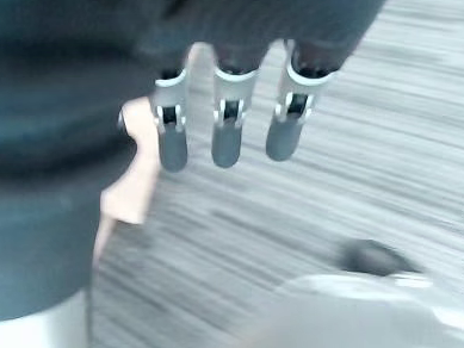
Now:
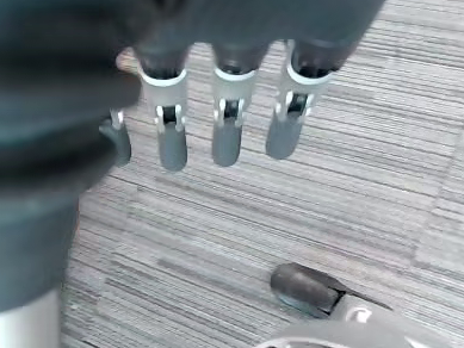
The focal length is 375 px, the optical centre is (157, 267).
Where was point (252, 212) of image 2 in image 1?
[306, 167]
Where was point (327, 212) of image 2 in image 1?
[381, 168]
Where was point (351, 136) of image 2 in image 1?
[411, 97]
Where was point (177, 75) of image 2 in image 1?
on the gripper
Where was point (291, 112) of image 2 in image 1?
on the gripper
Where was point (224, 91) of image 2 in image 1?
on the gripper
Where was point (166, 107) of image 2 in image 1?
on the gripper
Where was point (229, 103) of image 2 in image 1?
on the gripper
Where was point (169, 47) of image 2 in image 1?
on the gripper
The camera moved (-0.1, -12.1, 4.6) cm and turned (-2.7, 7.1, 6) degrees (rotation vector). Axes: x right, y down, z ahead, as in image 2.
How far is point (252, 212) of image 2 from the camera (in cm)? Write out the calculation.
Same point in image 1: (306, 167)
Lens distortion: small
Without the rotation = (306, 167) rotated by (2.7, -7.1, -6) degrees = (245, 140)
Disparity in y = 140 − 212 = -72 px
Pixels from centre = 140 − 267 = -127 px
Depth = (focal length × move down − pixels from centre × move ahead) / disparity = (375 × (-12.1) − (-127) × 4.6) / (-72) = (-4537.5 − (-584.2)) / (-72) = -3953.3 / (-72) = 54.9 cm
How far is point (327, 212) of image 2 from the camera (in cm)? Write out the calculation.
Same point in image 1: (381, 168)
Lens distortion: small
Without the rotation = (381, 168) rotated by (2.7, -7.1, -6) degrees = (313, 136)
Disparity in y = 136 − 212 = -76 px
Pixels from centre = 136 − 267 = -131 px
Depth = (focal length × move down − pixels from centre × move ahead) / disparity = (375 × (-12.1) − (-131) × 4.6) / (-76) = (-4537.5 − (-602.6)) / (-76) = -3934.9 / (-76) = 51.8 cm
